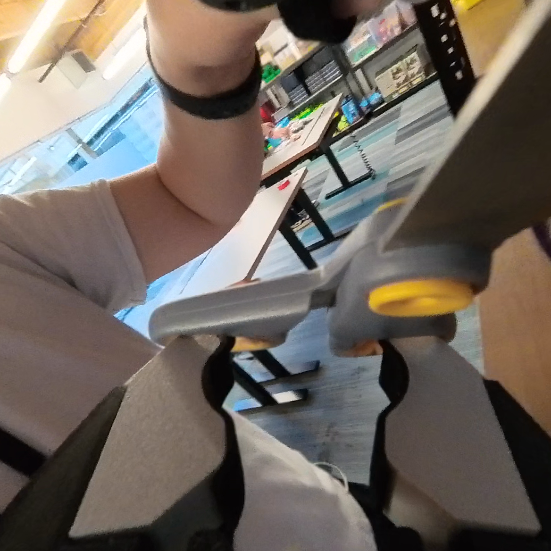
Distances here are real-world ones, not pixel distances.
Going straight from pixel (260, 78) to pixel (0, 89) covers 177.5 inches.
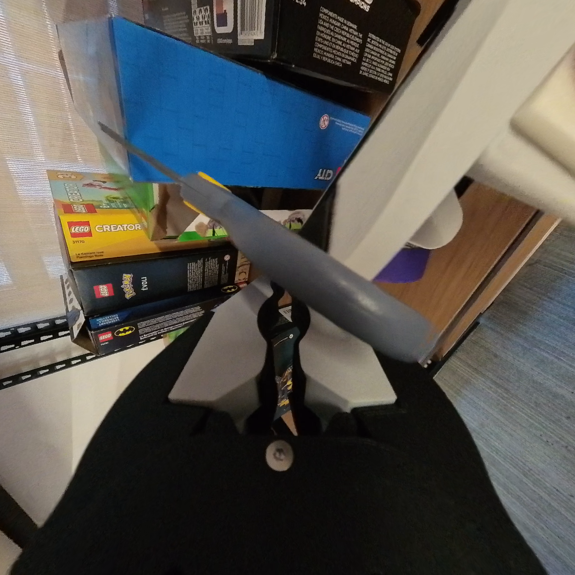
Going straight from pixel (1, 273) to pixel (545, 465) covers 81.2 inches.
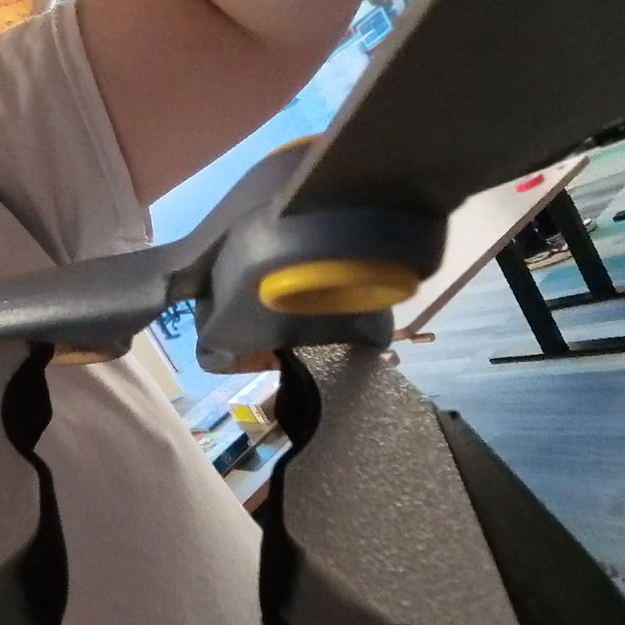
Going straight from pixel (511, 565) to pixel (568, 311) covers 129.9 inches.
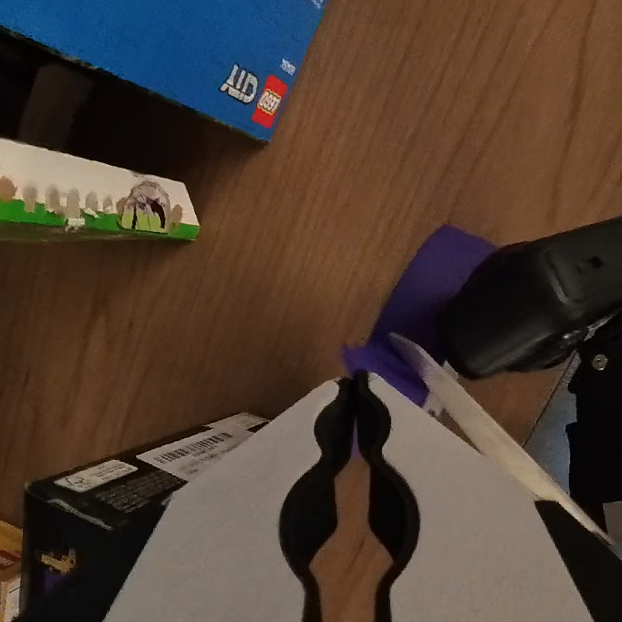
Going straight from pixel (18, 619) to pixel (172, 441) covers 7.4 inches.
